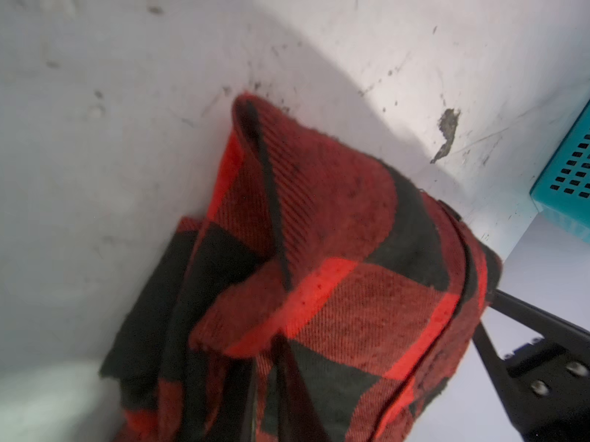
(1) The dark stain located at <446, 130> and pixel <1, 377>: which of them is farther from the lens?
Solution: the dark stain located at <446, 130>
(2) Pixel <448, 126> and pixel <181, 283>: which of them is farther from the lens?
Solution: pixel <448, 126>
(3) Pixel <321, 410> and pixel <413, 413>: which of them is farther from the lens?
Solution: pixel <413, 413>
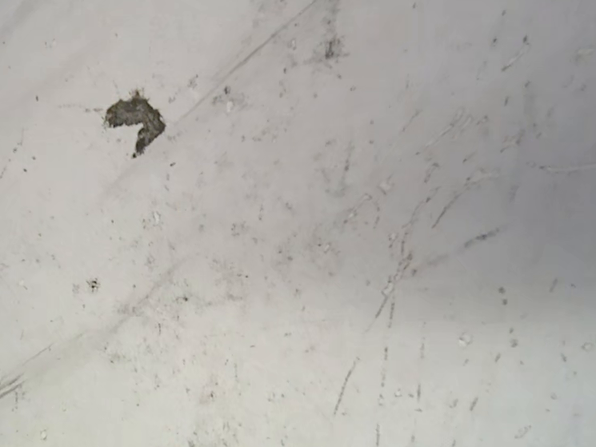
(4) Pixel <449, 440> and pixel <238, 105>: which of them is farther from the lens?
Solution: pixel <238, 105>
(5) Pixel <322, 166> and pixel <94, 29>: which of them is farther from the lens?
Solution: pixel <94, 29>
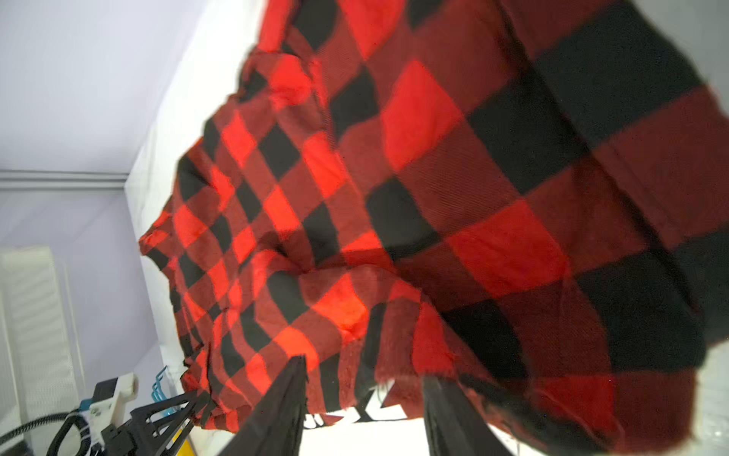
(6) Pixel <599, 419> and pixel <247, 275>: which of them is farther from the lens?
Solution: pixel <247, 275>
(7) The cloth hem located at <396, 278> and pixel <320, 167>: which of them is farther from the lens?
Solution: pixel <320, 167>
